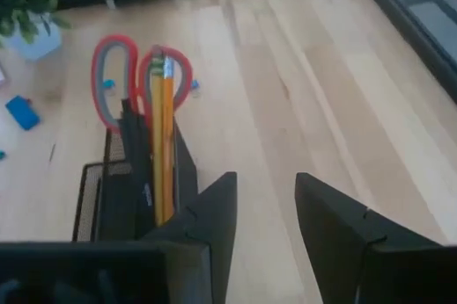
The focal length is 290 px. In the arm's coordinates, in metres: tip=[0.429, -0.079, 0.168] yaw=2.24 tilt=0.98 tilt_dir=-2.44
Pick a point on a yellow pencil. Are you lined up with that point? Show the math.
Yellow pencil: at (158, 54)
Going straight down, the gripper lands at: (259, 280)
Error right in the picture ~ -0.068 m
Error up in the picture ~ 0.119 m
Picture right, in the arm's axes = (cos(yaw), sin(yaw)) = (cos(2.24), sin(2.24)) = (-0.620, 0.784)
Picture up, in the arm's axes = (-sin(yaw), cos(yaw)) = (-0.784, -0.620)
Move = error right * picture right + error up * picture up = -0.068 * (-0.620, 0.784) + 0.119 * (-0.784, -0.620) = (-0.051, -0.127) m
Goal = tip + move = (0.429, -0.079) + (-0.051, -0.127) = (0.378, -0.206) m
Distance to move = sqrt((-0.051)**2 + (-0.127)**2) = 0.137 m
Lined up (within 0.02 m)? 0.137 >= 0.02, so no
